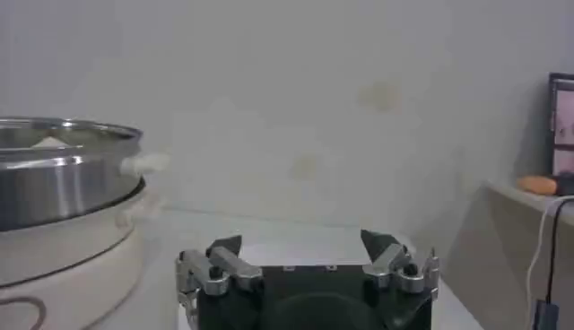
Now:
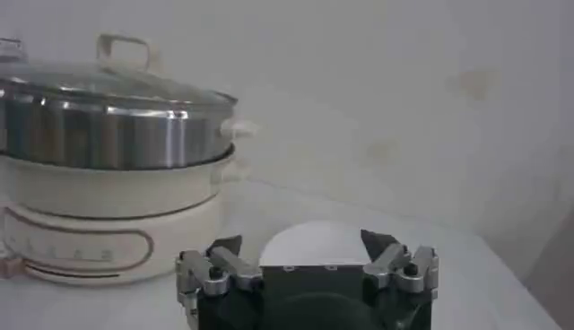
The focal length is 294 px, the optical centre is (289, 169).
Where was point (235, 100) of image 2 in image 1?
[140, 134]
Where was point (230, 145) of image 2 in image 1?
[140, 180]
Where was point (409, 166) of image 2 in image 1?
[334, 181]
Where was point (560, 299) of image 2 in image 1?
[473, 283]
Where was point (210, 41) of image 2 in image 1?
[122, 71]
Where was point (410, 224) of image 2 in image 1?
[340, 236]
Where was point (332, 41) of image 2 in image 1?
[248, 68]
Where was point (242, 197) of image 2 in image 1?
[170, 231]
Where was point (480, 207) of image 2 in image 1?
[400, 212]
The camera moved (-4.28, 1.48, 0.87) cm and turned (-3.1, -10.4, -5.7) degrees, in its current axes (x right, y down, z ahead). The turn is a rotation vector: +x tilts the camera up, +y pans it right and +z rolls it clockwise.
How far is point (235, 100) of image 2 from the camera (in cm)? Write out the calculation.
Match in image 1: (140, 134)
Lens distortion: small
Without the rotation = (140, 134) rotated by (3.1, 10.4, 5.7) degrees = (206, 109)
Shift in x = 206 − 235 = -29 px
Pixels from centre = 206 − 289 = -83 px
Depth = (focal length × move right − pixels from centre × move ahead) ÷ shift = (294 × (-4.28) − (-83) × 0.87) ÷ (-29) = (-1258.32 − (-72.21)) ÷ (-29) = -1186.11 ÷ (-29) = 40.9 cm
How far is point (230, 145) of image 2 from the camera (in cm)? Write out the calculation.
Match in image 1: (140, 180)
Lens distortion: small
Without the rotation = (140, 180) rotated by (3.1, 10.4, 5.7) degrees = (202, 153)
Shift in x = 202 − 230 = -28 px
Pixels from centre = 202 − 289 = -87 px
Depth = (focal length × move right − pixels from centre × move ahead) ÷ shift = (294 × (-4.28) − (-87) × 0.87) ÷ (-28) = (-1258.32 − (-75.69)) ÷ (-28) = -1182.63 ÷ (-28) = 42.2 cm
